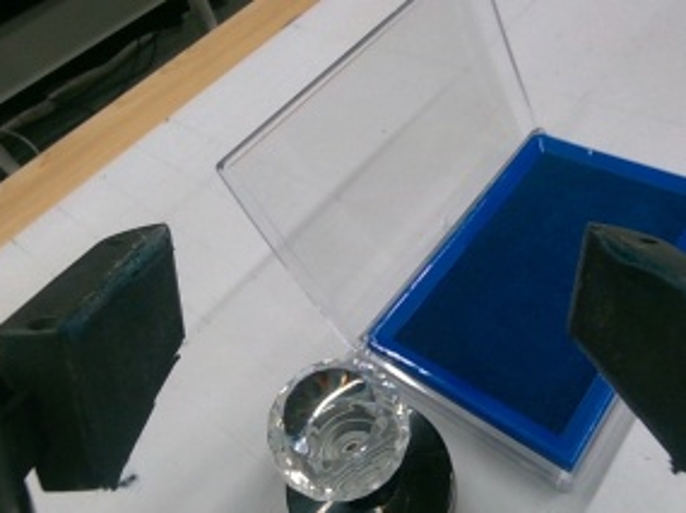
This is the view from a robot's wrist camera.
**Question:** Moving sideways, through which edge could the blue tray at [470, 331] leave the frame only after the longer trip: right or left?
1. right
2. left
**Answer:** 2

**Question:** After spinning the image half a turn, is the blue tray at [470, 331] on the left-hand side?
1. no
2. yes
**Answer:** 2

